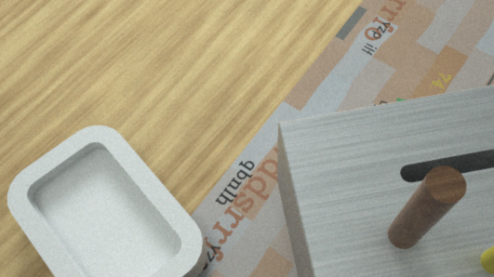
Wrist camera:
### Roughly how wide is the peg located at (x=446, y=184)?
1.0 cm

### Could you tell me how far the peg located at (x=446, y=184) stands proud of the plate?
4.4 cm

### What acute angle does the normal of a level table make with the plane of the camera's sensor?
63 degrees

